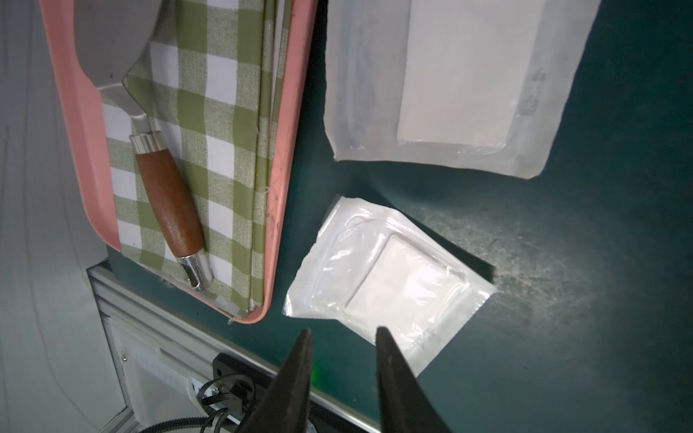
The fingertips will meet the pink tray at pixel (291, 131) after a gripper-frame move of 30 mm left, 62 mm up and 86 mm forward.
